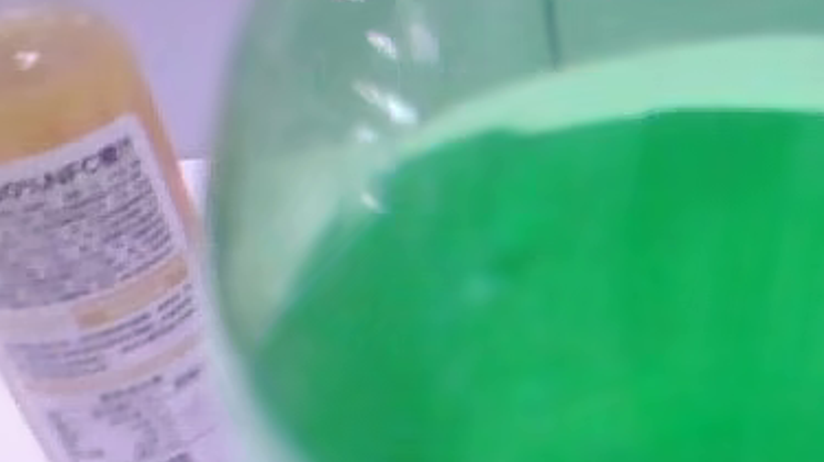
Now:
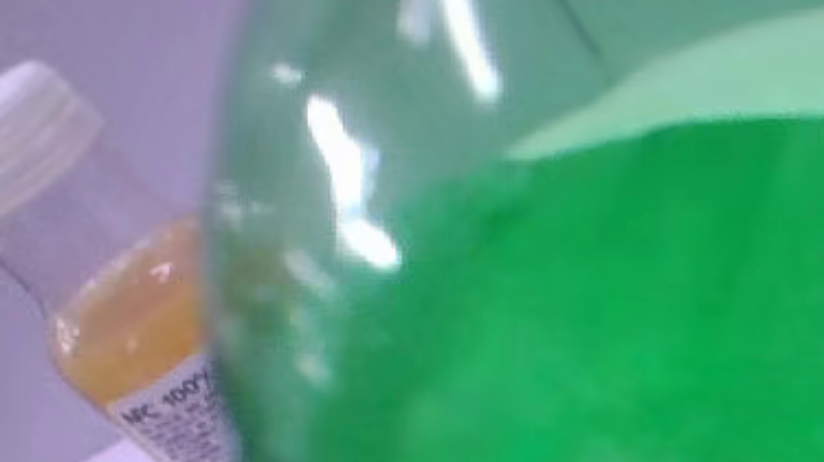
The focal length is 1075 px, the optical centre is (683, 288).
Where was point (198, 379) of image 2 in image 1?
[27, 184]
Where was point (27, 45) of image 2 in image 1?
out of view
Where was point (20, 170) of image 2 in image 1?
out of view
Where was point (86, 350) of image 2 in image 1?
out of view
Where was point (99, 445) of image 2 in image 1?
out of view
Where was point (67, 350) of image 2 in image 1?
out of view
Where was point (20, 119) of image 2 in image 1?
out of view
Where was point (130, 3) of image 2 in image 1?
out of view
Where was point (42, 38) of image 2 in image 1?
out of view
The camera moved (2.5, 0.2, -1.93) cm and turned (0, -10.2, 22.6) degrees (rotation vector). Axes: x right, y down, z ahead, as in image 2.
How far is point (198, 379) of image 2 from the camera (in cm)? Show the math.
In image 1: (27, 184)
Lens distortion: small
Corrected for the turn = (27, 184) rotated by (0, 10.2, -22.6) degrees = (271, 396)
Disparity in x = 271 − 198 = 73 px
Pixels from centre = 271 − 683 = -412 px
Depth = (focal length × move right − pixels from centre × move ahead) ÷ disparity = (1075 × 2.5 − (-412) × (-1.93)) ÷ 73 = (2687.5 − 795.16) ÷ 73 = 1892.34 ÷ 73 = 25.9 cm
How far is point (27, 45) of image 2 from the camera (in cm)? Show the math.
In image 1: out of view, so can't triangulate
Estimated depth ≈ 42.9 cm
